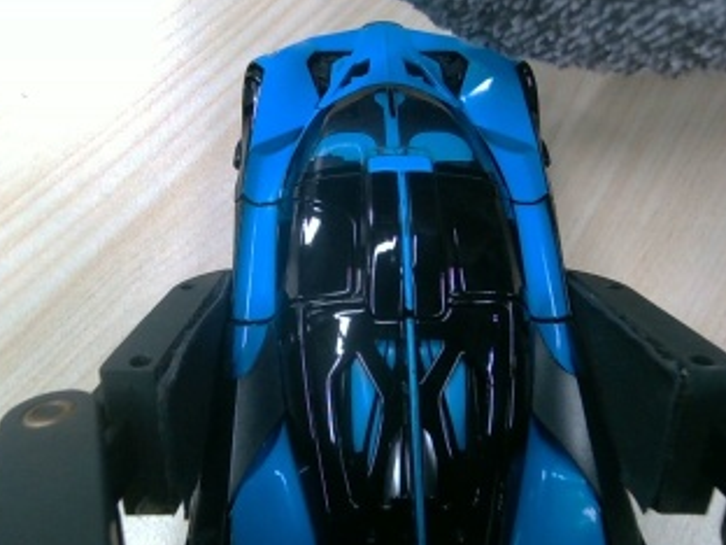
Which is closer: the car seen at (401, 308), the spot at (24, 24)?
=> car seen at (401, 308)
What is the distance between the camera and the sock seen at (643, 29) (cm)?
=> 8.5
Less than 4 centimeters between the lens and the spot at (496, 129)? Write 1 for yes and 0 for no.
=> 0
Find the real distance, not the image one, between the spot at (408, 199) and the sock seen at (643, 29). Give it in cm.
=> 4.9
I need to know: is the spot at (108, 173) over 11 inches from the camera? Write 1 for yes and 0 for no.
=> 0
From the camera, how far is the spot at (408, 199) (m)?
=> 0.081
